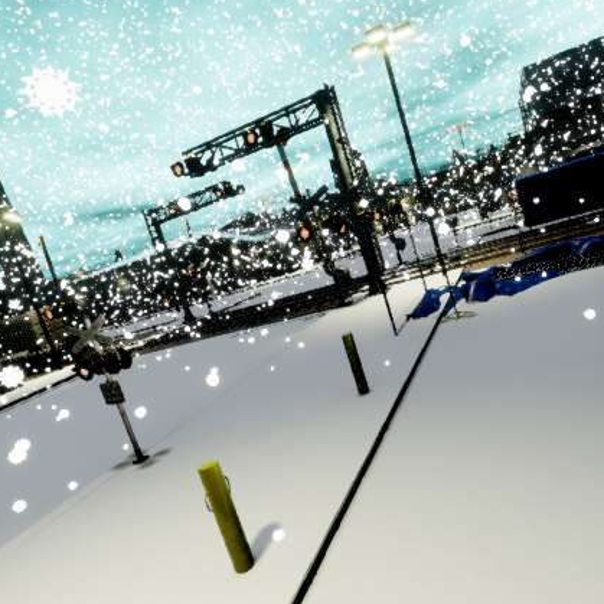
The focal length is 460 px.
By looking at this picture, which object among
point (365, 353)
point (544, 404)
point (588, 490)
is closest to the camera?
point (588, 490)

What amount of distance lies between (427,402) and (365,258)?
1305cm

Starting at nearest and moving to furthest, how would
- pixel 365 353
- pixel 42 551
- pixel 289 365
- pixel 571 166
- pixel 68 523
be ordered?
pixel 42 551
pixel 68 523
pixel 365 353
pixel 289 365
pixel 571 166

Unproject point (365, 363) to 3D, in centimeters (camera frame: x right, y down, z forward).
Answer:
(147, 141, 1034)

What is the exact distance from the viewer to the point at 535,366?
7.50 m

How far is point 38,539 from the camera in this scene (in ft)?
23.1

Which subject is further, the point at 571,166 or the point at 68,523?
the point at 571,166

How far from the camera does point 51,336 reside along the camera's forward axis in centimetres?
3255

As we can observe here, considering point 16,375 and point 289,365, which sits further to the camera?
point 289,365

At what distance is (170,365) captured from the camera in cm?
2046

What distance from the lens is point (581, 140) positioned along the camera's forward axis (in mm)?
48797

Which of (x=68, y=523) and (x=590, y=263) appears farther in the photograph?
(x=590, y=263)

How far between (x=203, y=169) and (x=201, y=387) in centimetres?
1247

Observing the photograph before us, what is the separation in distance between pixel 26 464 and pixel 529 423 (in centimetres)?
1208

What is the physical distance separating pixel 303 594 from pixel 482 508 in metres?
1.94

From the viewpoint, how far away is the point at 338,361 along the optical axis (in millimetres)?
11349

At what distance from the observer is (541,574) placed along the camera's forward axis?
3.55 meters

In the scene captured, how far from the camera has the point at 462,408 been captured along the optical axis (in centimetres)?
690

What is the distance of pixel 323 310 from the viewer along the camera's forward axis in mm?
22046

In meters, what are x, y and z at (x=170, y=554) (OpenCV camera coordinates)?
(-1.49, 2.91, 5.44)

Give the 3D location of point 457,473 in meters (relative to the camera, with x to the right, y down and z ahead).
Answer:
(1.85, 2.03, 5.29)

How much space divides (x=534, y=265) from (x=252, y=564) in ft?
44.0

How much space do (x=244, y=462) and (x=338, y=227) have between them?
42.5ft
